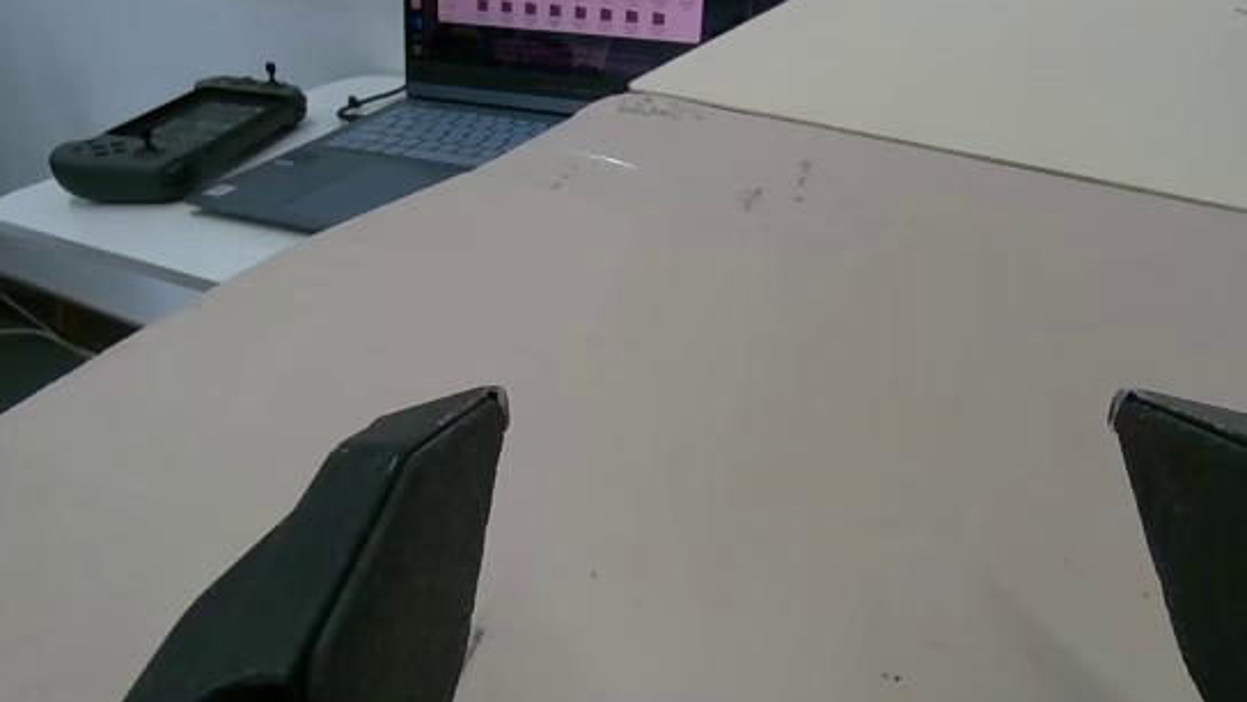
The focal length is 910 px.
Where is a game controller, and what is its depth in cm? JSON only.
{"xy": [170, 141], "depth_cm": 62.3}
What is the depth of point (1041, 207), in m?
0.27
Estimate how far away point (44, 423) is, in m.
0.16
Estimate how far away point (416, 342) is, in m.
0.20
